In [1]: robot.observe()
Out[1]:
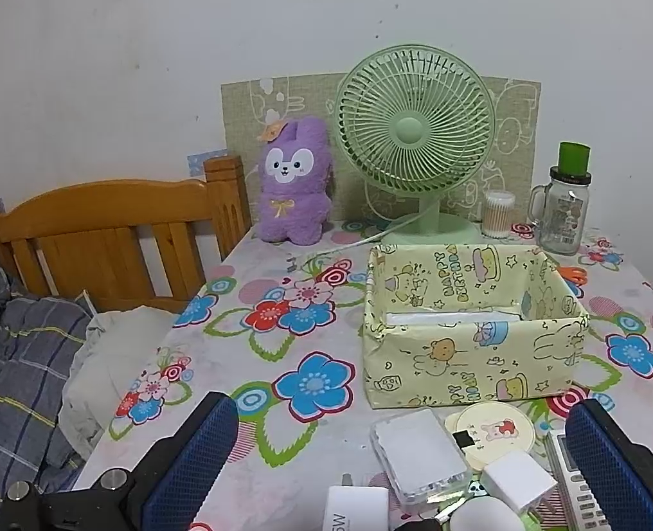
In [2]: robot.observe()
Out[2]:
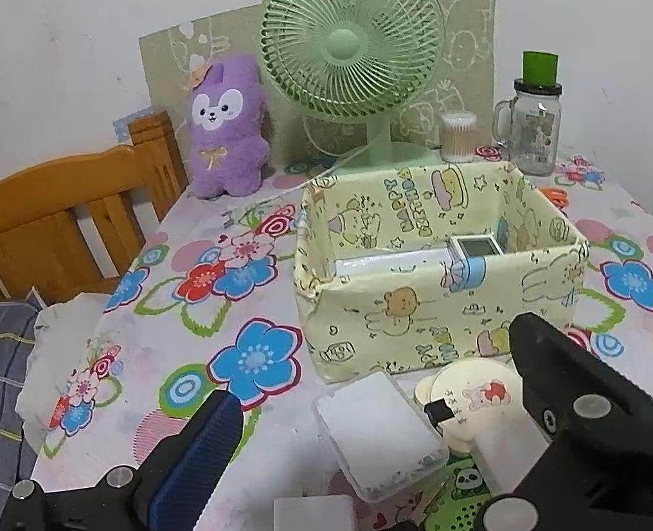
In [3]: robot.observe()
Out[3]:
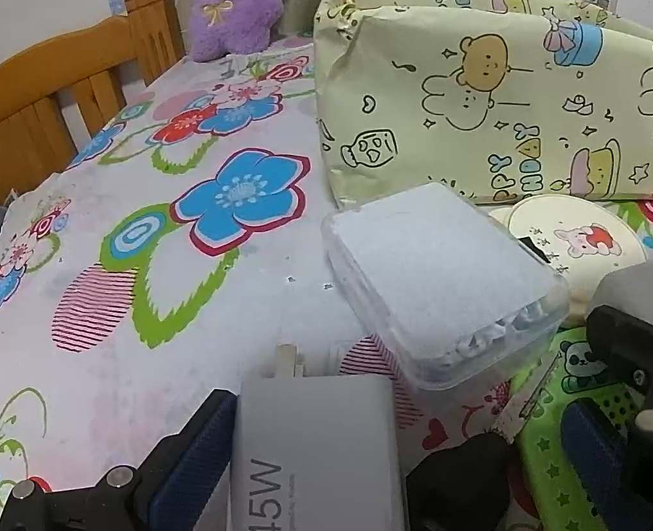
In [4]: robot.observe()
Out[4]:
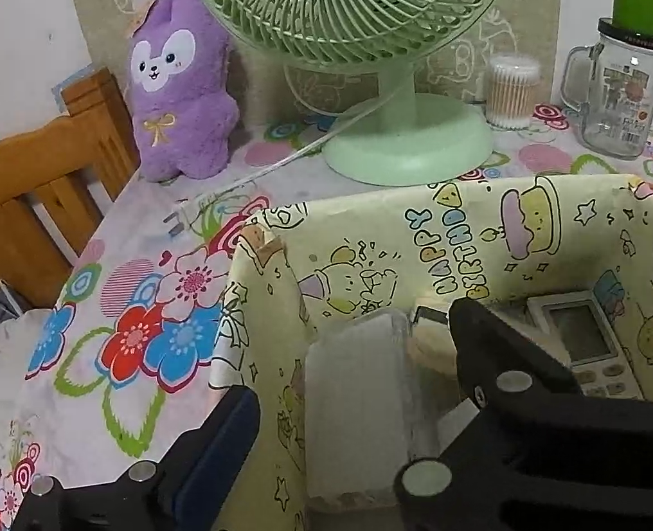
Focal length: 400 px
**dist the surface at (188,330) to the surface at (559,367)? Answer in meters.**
0.251 metres

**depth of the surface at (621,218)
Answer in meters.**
0.160 metres

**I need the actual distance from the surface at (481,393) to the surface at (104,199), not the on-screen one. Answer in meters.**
0.655 metres

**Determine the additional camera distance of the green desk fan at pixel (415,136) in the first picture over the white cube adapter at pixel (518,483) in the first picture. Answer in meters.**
0.247 metres

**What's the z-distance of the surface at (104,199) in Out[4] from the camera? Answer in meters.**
0.574 metres

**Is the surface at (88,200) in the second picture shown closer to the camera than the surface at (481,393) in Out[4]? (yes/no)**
No

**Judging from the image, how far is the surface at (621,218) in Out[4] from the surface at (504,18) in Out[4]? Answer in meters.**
0.336 metres

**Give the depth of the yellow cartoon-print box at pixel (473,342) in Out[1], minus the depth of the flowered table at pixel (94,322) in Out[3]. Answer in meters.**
0.123 metres

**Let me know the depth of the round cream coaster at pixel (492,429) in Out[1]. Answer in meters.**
0.300 metres

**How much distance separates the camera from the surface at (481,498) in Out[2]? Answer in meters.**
0.189 metres

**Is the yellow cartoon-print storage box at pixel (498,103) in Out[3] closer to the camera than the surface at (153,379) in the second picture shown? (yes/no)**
Yes

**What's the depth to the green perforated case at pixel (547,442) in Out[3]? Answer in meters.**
0.097 metres

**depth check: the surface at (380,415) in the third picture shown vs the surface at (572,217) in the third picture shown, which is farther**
The surface at (572,217) in the third picture shown

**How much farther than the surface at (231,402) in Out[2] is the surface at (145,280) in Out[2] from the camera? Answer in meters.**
0.350 metres

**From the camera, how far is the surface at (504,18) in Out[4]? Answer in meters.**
0.360 metres

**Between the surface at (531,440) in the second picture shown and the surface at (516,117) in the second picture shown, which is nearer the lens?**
The surface at (531,440) in the second picture shown

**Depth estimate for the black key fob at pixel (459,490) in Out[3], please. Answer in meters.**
0.092 metres

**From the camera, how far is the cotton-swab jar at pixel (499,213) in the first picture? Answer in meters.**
0.641 metres

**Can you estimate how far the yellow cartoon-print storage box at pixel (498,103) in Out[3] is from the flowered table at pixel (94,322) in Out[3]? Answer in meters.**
0.210 metres

